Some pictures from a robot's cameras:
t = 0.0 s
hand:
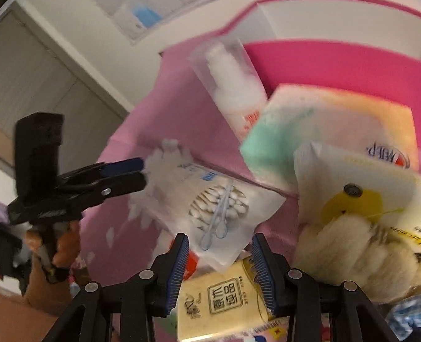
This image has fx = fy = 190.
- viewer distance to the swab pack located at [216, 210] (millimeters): 153
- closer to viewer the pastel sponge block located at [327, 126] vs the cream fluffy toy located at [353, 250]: cream fluffy toy
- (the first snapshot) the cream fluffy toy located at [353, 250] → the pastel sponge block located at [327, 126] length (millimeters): 78
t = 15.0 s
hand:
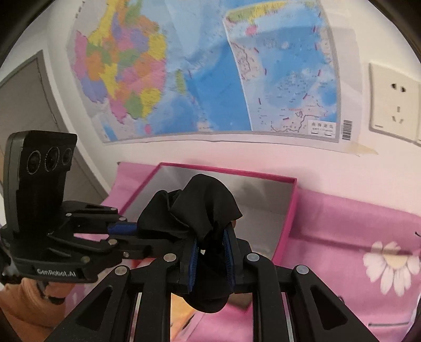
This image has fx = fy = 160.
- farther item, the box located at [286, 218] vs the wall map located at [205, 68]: wall map
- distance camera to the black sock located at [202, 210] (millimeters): 111
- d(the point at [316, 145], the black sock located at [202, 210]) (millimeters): 186
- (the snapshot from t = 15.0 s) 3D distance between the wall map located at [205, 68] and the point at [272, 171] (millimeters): 202
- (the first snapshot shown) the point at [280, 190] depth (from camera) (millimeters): 148
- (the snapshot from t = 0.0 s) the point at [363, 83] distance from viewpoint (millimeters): 97
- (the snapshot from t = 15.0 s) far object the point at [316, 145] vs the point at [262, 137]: point at [262, 137]
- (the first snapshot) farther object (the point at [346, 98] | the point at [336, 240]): point at [346, 98]
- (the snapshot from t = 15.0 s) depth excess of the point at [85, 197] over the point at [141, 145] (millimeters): 692
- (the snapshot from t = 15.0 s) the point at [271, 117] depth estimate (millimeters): 203
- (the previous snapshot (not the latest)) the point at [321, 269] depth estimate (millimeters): 68
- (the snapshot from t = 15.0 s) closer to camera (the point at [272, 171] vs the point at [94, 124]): point at [272, 171]
